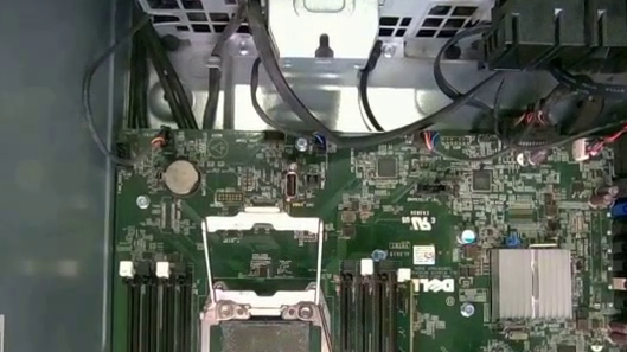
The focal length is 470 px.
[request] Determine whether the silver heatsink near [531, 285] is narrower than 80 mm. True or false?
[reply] True
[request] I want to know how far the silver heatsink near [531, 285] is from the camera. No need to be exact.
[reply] About 11 in
